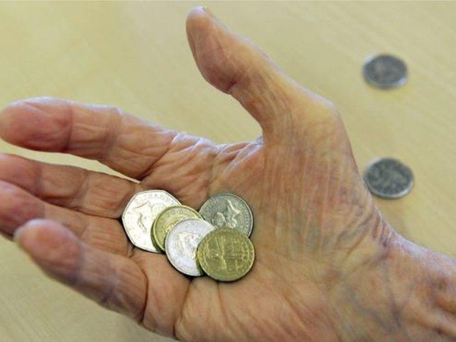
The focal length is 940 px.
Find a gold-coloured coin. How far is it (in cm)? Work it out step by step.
Location: (225, 255)
Opposite edges: (196, 252), (254, 256)
Apparent size = sqrt((254 - 196)**2 + (256 - 252)**2) = 58 px
True size ~ 2.2 cm
Distance = focal length * true size / apparent size = 940 * 2.2 / 58 = 35.7 cm
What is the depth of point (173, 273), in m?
0.351
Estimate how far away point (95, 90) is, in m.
0.435
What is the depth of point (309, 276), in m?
0.355
